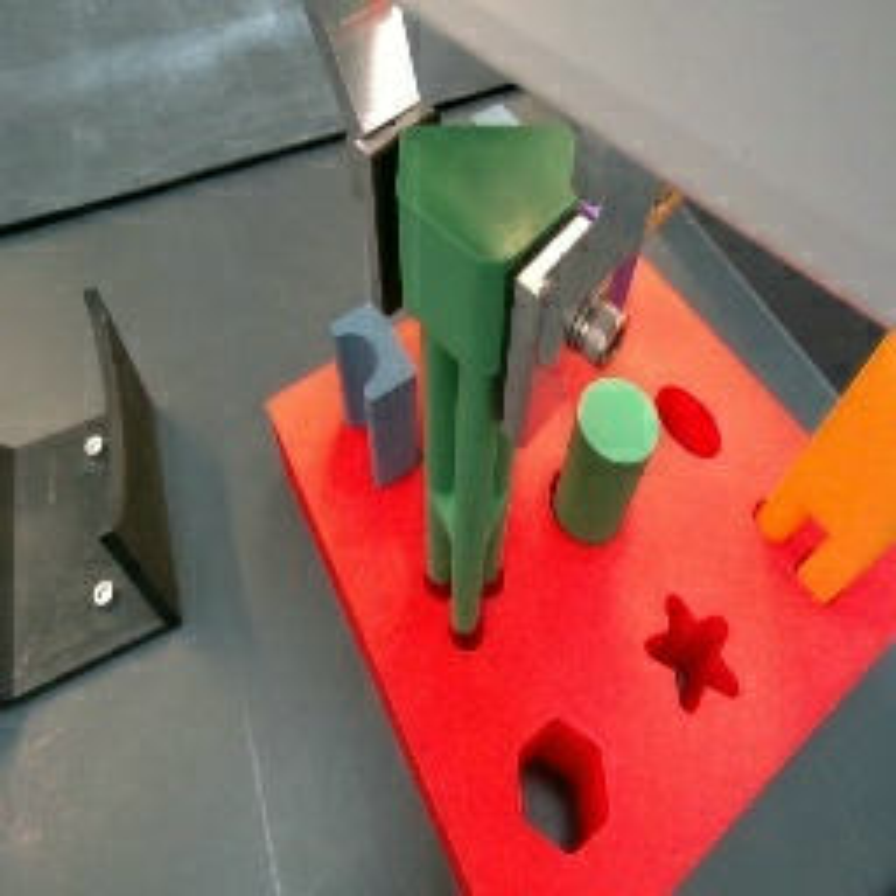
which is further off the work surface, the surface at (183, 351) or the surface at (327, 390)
the surface at (327, 390)
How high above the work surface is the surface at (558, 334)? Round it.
0.19 metres
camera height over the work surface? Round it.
0.27 metres
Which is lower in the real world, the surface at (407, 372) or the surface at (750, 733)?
the surface at (750, 733)
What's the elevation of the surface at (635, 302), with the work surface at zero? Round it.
0.05 metres
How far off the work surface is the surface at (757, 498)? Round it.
0.05 metres
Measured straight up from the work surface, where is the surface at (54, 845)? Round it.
0.00 metres
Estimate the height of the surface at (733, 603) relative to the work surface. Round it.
0.05 metres
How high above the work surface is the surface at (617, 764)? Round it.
0.05 metres
